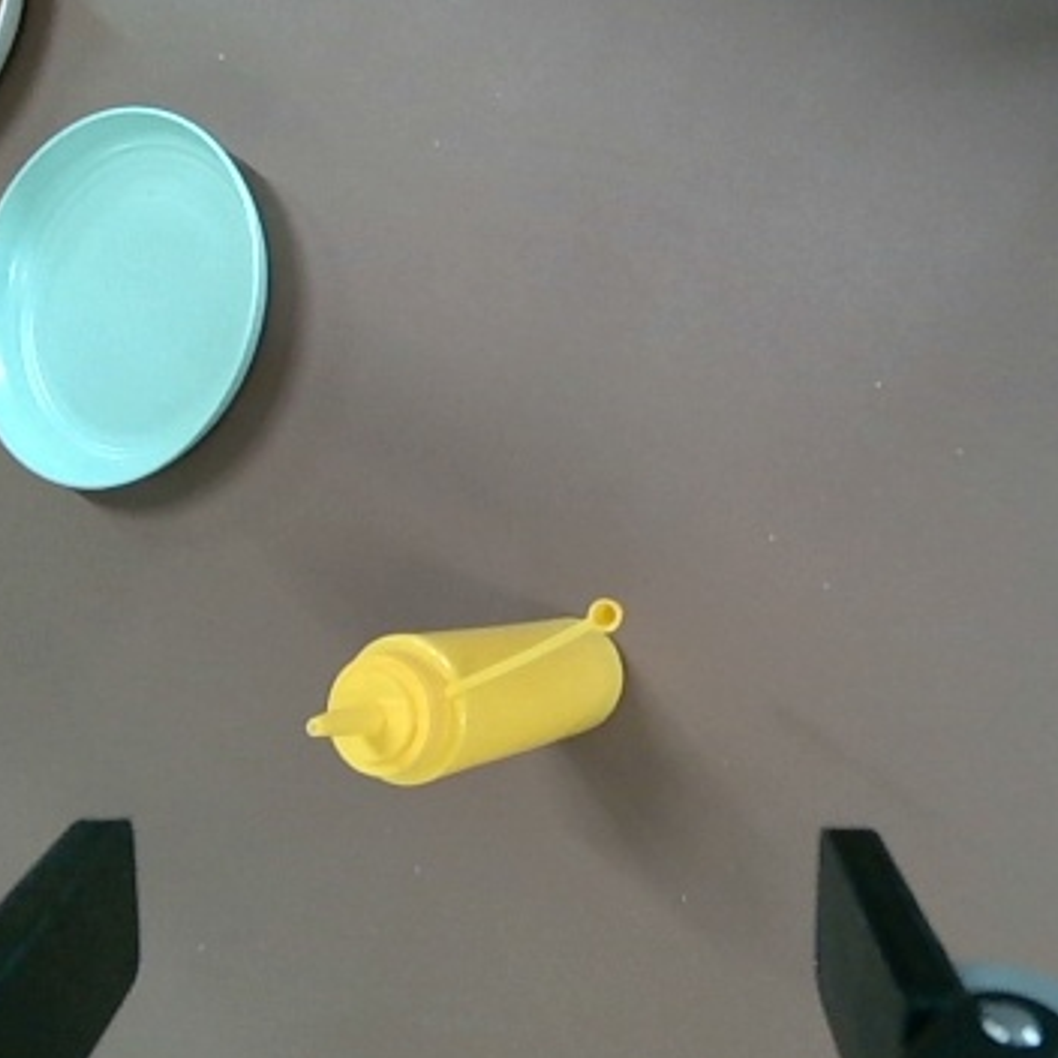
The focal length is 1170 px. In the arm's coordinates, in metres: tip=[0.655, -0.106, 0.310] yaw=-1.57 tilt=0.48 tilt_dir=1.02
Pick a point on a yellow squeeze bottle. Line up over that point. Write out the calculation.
Yellow squeeze bottle: at (425, 707)
Where the gripper would land: (861, 675)
Gap right in the picture ≈ -0.106 m
Gap up in the picture ≈ 0.000 m
Picture right, in the arm's axes = (cos(yaw), sin(yaw)) = (cos(-1.57), sin(-1.57)) = (0.001, -1.000)
Picture up, in the arm's axes = (-sin(yaw), cos(yaw)) = (1.000, 0.001)
Move = gap right × picture right + gap up × picture up = -0.106 × (0.001, -1.000) + 0.000 × (1.000, 0.001) = (0.000, 0.106) m
Goal = tip + move = (0.655, -0.106) + (0.000, 0.106) = (0.655, 0.000) m
Length of the move = √(0.000² + 0.106²) = 0.106 m
Lined up before the move (within 0.02 m)? 0.106 ≥ 0.02, so no
